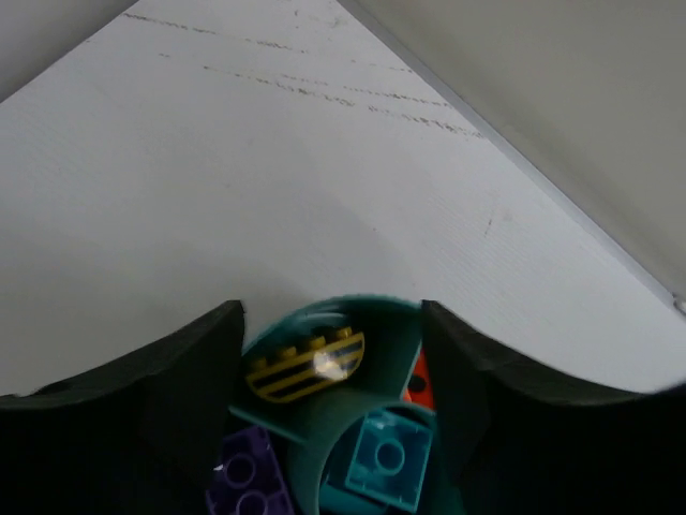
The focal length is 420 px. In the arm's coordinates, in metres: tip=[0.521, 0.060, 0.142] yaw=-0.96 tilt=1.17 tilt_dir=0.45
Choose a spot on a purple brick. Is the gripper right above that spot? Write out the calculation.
Purple brick: at (253, 482)
Going straight down, the gripper lands at: (301, 321)
Offset right in the picture ≈ -0.016 m
Offset up in the picture ≈ -0.068 m
Picture right, in the arm's axes = (cos(yaw), sin(yaw)) = (cos(-0.96), sin(-0.96)) = (0.574, -0.819)
Picture up, in the arm's axes = (-sin(yaw), cos(yaw)) = (0.819, 0.574)
Move = offset right · picture right + offset up · picture up = -0.016 · (0.574, -0.819) + (-0.068) · (0.819, 0.574) = (-0.065, -0.026) m
Goal = tip + move = (0.521, 0.060) + (-0.065, -0.026) = (0.456, 0.034) m
Length of the move = √((-0.065)² + (-0.026)²) = 0.070 m
Lined up (within 0.02 m)? 0.070 ≥ 0.02, so no
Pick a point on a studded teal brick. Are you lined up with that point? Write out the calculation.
Studded teal brick: at (387, 461)
Going straight down, the gripper lands at: (301, 321)
Offset right in the picture ≈ 0.032 m
Offset up in the picture ≈ -0.058 m
Picture right, in the arm's axes = (cos(yaw), sin(yaw)) = (cos(-0.96), sin(-0.96)) = (0.574, -0.819)
Picture up, in the arm's axes = (-sin(yaw), cos(yaw)) = (0.819, 0.574)
Move = offset right · picture right + offset up · picture up = 0.032 · (0.574, -0.819) + (-0.058) · (0.819, 0.574) = (-0.029, -0.059) m
Goal = tip + move = (0.521, 0.060) + (-0.029, -0.059) = (0.492, 0.001) m
Length of the move = √((-0.029)² + (-0.059)²) = 0.066 m
Lined up (within 0.02 m)? 0.066 ≥ 0.02, so no
